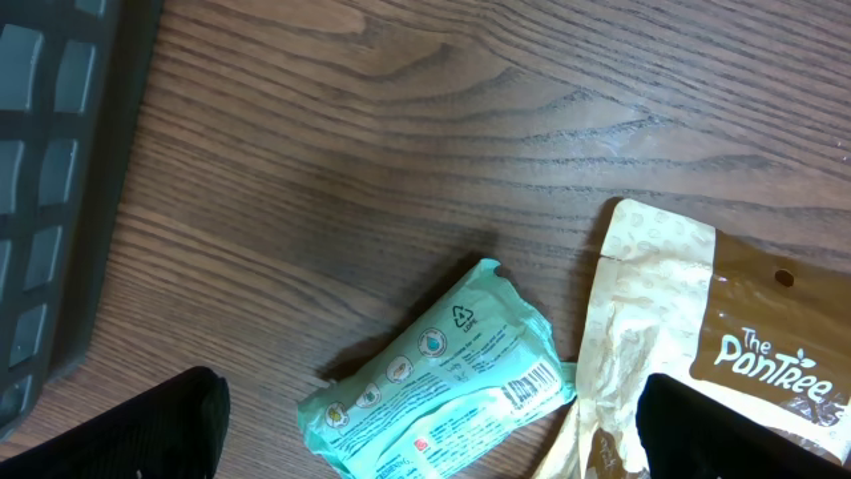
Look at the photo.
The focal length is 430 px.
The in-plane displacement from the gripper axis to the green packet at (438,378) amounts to 0.6 centimetres right and 6.9 centimetres down.
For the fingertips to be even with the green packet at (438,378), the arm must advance 7.6 centimetres.
